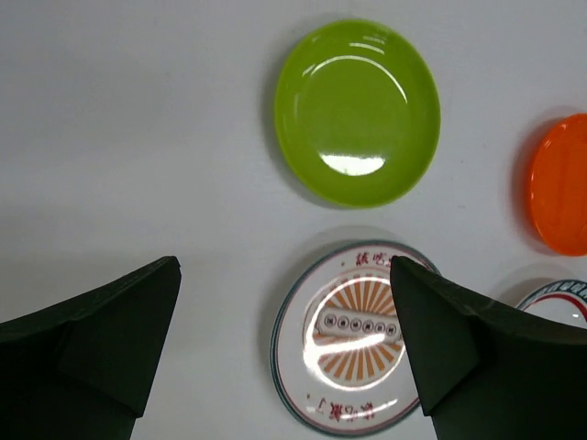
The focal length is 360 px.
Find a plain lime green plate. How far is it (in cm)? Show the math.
Location: (358, 105)
Opposite edges: (357, 20), (357, 206)
Span in the image = 206 - 20 = 186 px
Physical span ~ 14.9 cm
Distance from the camera = focal length * physical span / span in the image = 360 * 14.9 / 186 = 28.8 cm
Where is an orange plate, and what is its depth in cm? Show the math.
Location: (557, 188)
Opposite edges: (557, 124), (557, 252)
Span in the image = 252 - 124 = 128 px
Physical span ~ 13.3 cm
Distance from the camera = focal length * physical span / span in the image = 360 * 13.3 / 128 = 37.4 cm
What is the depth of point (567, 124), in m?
0.361
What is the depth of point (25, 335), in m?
0.071
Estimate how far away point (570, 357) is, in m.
0.052
